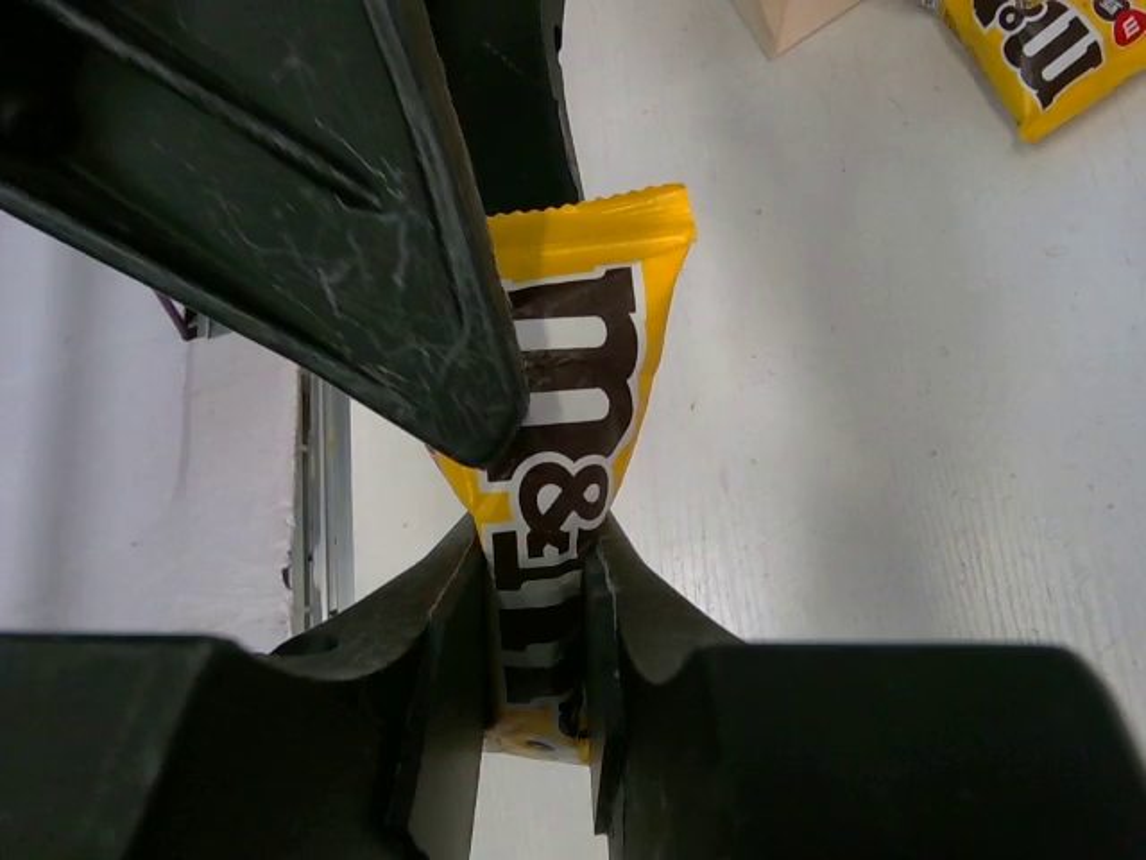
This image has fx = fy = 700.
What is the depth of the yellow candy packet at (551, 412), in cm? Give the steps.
Actual size: about 8.3 cm
Opposite edges: (496, 678), (595, 201)
Apparent size = sqrt((595 - 496)^2 + (678 - 201)^2) = 487 px
Depth = focal length * actual size / apparent size = 700 * 8.3 / 487 = 11.9 cm
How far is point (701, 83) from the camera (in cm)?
34.9
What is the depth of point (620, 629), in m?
0.082
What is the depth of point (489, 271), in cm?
8.9
